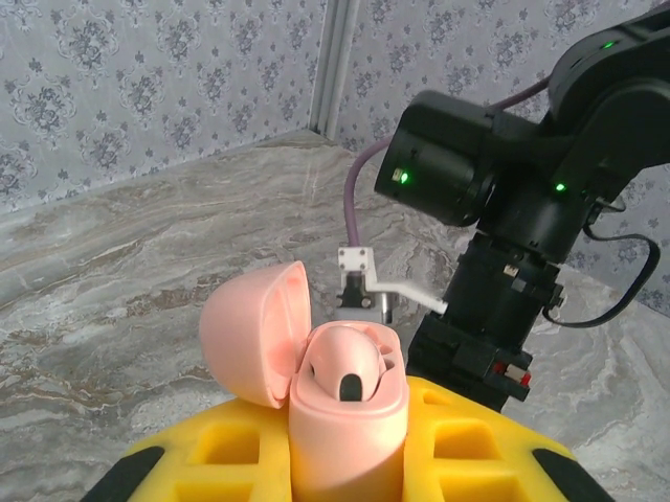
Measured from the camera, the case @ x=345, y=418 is 2 in away.
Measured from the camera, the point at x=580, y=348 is 18 in away.
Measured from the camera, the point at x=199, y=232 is 19 in away.
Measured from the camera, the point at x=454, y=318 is 9 in away.
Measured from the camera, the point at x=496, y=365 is 9 in away.
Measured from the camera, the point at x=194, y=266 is 18 in away.
